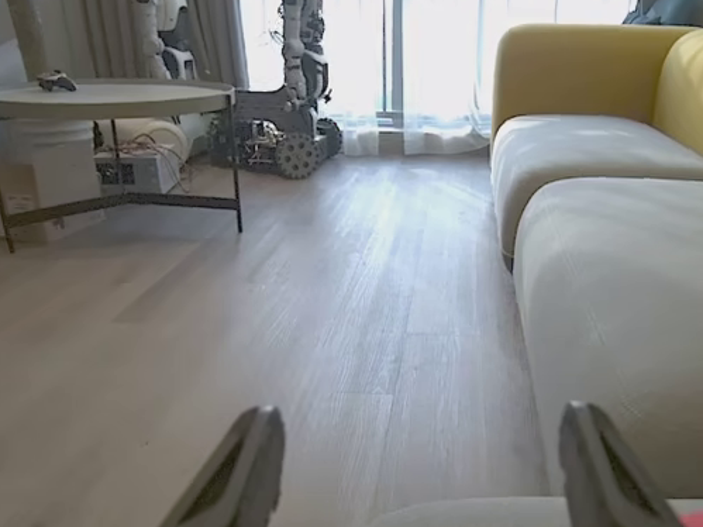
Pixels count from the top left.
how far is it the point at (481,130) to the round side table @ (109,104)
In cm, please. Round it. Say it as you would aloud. two hundred eleven centimetres
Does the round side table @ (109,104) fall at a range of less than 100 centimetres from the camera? no
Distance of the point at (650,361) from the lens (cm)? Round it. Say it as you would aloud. seventy-five centimetres
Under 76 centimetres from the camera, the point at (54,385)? no
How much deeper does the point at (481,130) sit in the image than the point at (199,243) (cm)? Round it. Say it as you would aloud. one hundred thirty-seven centimetres
